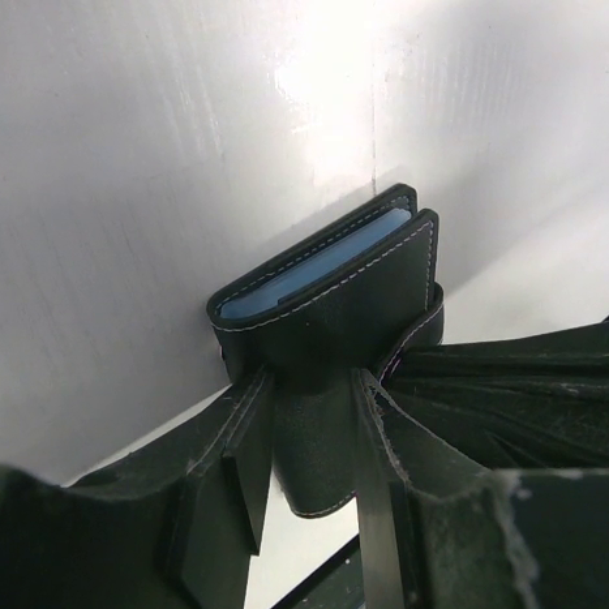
Left or right of the gripper: the card holder at pixel (352,296)? Reply in plain English.
Looks like right.
What is the depth value of the card holder at pixel (352,296)? Reply in plain English.
Roughly 14.8 centimetres from the viewpoint.
